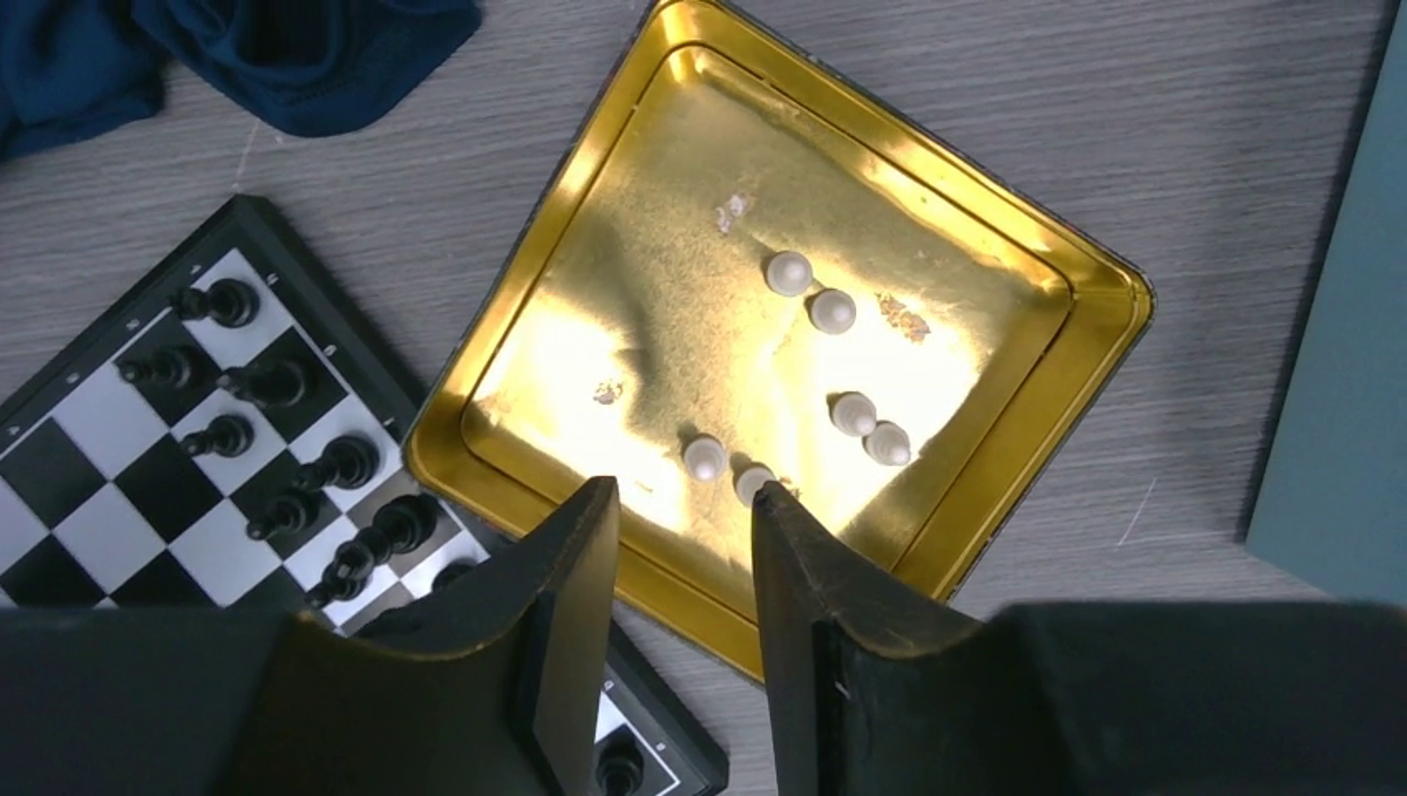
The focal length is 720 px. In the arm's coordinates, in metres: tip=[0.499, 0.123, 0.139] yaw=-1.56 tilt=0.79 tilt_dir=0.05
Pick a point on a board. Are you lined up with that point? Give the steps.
Board: pixel (130, 513)
Where the gripper would land, going straight down: (698, 427)
Offset right in the picture ~ -0.211 m
Offset up in the picture ~ -0.032 m
Picture right, in the arm's axes = (cos(yaw), sin(yaw)) = (cos(-1.56), sin(-1.56)) = (0.011, -1.000)
Picture up, in the arm's axes = (-sin(yaw), cos(yaw)) = (1.000, 0.011)
Move = offset right * picture right + offset up * picture up = -0.211 * (0.011, -1.000) + (-0.032) * (1.000, 0.011) = (-0.034, 0.211) m
New position = tip + move = (0.499, 0.123) + (-0.034, 0.211) = (0.465, 0.334) m
Length of the move = sqrt((-0.034)**2 + 0.211**2) = 0.214 m
Lined up (within 0.02 m)? 0.214 >= 0.02, so no
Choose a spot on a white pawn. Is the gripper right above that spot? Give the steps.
White pawn: pixel (886, 443)
Where the gripper would land, going straight down: (698, 427)
Offset right in the picture ~ 0.067 m
Offset up in the picture ~ -0.004 m
Picture right, in the arm's axes = (cos(yaw), sin(yaw)) = (cos(-1.56), sin(-1.56)) = (0.011, -1.000)
Picture up, in the arm's axes = (-sin(yaw), cos(yaw)) = (1.000, 0.011)
Move = offset right * picture right + offset up * picture up = 0.067 * (0.011, -1.000) + (-0.004) * (1.000, 0.011) = (-0.003, -0.067) m
New position = tip + move = (0.499, 0.123) + (-0.003, -0.067) = (0.496, 0.056) m
Length of the move = sqrt((-0.003)**2 + (-0.067)**2) = 0.067 m
Lined up (within 0.02 m)? 0.067 >= 0.02, so no
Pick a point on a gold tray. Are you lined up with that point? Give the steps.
Gold tray: pixel (637, 347)
Where the gripper would land, going straight down: (698, 427)
Offset right in the picture ~ -0.022 m
Offset up in the picture ~ 0.029 m
Picture right, in the arm's axes = (cos(yaw), sin(yaw)) = (cos(-1.56), sin(-1.56)) = (0.011, -1.000)
Picture up, in the arm's axes = (-sin(yaw), cos(yaw)) = (1.000, 0.011)
Move = offset right * picture right + offset up * picture up = -0.022 * (0.011, -1.000) + 0.029 * (1.000, 0.011) = (0.029, 0.022) m
New position = tip + move = (0.499, 0.123) + (0.029, 0.022) = (0.528, 0.145) m
Length of the move = sqrt(0.029**2 + 0.022**2) = 0.036 m
Lined up (within 0.02 m)? 0.036 >= 0.02, so no
